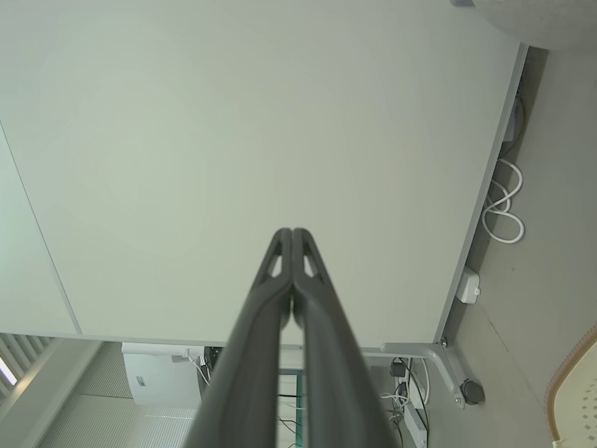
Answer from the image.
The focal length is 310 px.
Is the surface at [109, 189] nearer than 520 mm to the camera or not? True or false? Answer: false
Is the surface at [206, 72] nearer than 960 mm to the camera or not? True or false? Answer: true
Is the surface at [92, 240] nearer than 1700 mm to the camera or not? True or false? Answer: true
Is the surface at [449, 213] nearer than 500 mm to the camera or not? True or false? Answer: false
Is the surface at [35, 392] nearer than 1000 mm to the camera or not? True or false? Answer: false
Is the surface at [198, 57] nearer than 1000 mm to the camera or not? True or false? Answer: true
